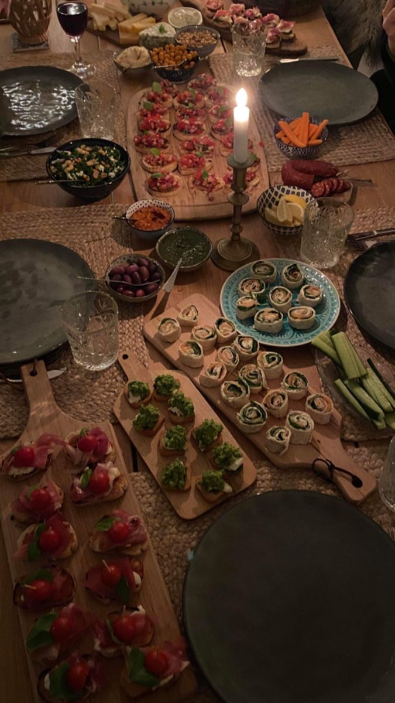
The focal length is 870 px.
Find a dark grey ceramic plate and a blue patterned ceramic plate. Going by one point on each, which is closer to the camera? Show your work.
Dark grey ceramic plate: at (318, 91), depth ≈ 179.3 cm
Blue patterned ceramic plate: at (287, 331), depth ≈ 134.9 cm
Depths: 134.9 < 179.3
Answer: blue patterned ceramic plate
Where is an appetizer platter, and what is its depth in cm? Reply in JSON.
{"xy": [260, 391], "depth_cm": 127.1}
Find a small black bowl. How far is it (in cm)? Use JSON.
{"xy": [90, 189], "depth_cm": 152.3}
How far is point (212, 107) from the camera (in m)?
1.740
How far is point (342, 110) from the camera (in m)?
1.739
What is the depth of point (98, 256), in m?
1.469
